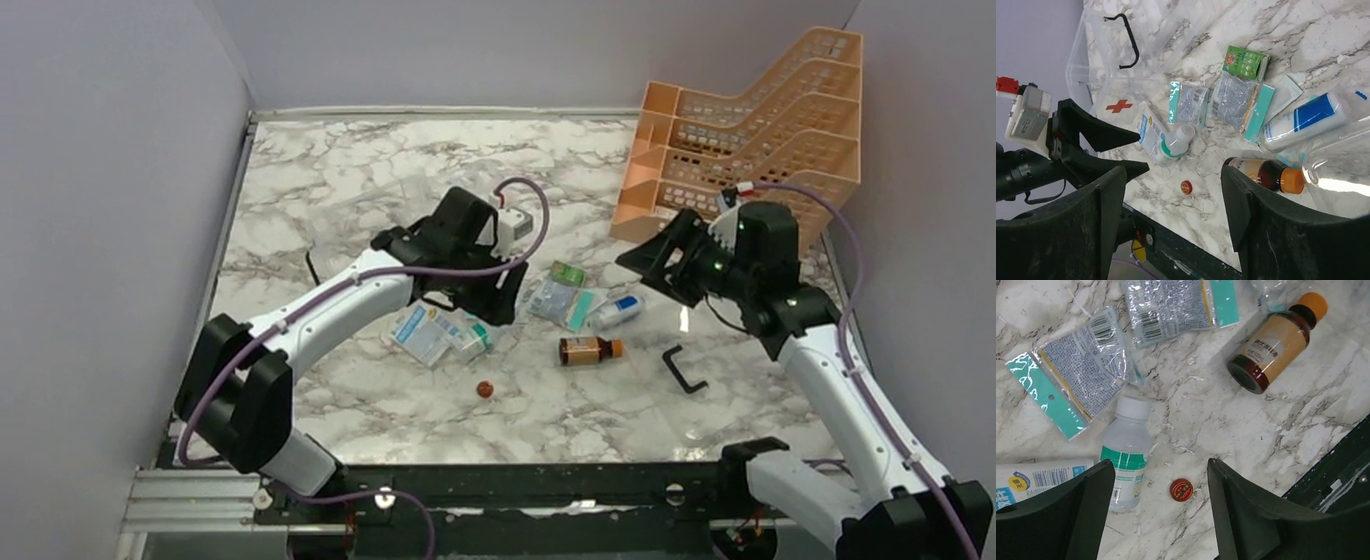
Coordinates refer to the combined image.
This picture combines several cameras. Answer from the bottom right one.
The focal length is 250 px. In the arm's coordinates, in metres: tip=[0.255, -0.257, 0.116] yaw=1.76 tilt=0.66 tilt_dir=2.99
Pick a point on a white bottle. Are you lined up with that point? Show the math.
White bottle: at (1126, 455)
Where the gripper would land if lowered vertically: (1144, 437)
Offset right in the image ≈ -0.017 m
Offset up in the image ≈ -0.013 m
Image right, in the arm's axes = (cos(yaw), sin(yaw)) = (cos(1.76), sin(1.76)) = (-0.188, 0.982)
Image up, in the arm's axes = (-sin(yaw), cos(yaw)) = (-0.982, -0.188)
Move = offset right × image right + offset up × image up = -0.017 × (-0.188, 0.982) + (-0.013) × (-0.982, -0.188) = (0.016, -0.014) m
Goal = tip + move = (0.255, -0.257) + (0.016, -0.014) = (0.271, -0.271) m
Length of the move = √(0.016² + (-0.014)²) = 0.021 m
Lined up (within 0.02 m)? 0.021 ≥ 0.02, so no
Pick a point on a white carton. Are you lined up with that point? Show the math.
White carton: at (1032, 481)
Where the gripper would land if lowered vertically: (1144, 437)
Offset right in the image ≈ -0.098 m
Offset up in the image ≈ -0.039 m
Image right, in the arm's axes = (cos(yaw), sin(yaw)) = (cos(1.76), sin(1.76)) = (-0.188, 0.982)
Image up, in the arm's axes = (-sin(yaw), cos(yaw)) = (-0.982, -0.188)
Move = offset right × image right + offset up × image up = -0.098 × (-0.188, 0.982) + (-0.039) × (-0.982, -0.188) = (0.057, -0.089) m
Goal = tip + move = (0.255, -0.257) + (0.057, -0.089) = (0.312, -0.346) m
Length of the move = √(0.057² + (-0.089)²) = 0.106 m
Lined up (within 0.02 m)? 0.106 ≥ 0.02, so no
